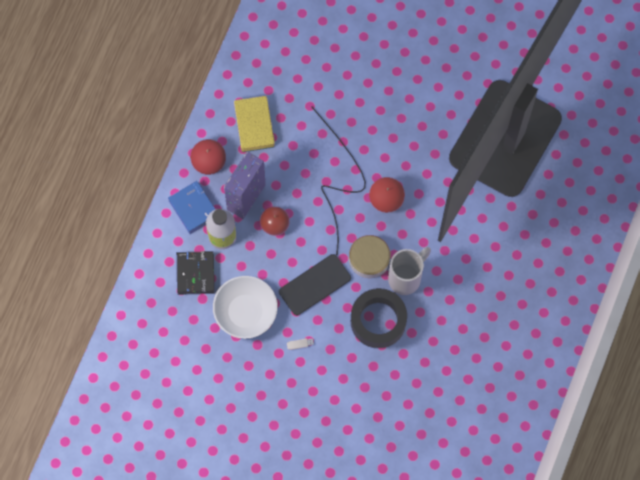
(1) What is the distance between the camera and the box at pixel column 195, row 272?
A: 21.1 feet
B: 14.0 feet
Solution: B
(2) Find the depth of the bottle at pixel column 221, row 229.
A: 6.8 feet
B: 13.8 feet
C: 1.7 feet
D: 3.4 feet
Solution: B
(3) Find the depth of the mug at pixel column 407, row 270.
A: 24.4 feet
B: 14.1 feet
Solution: B
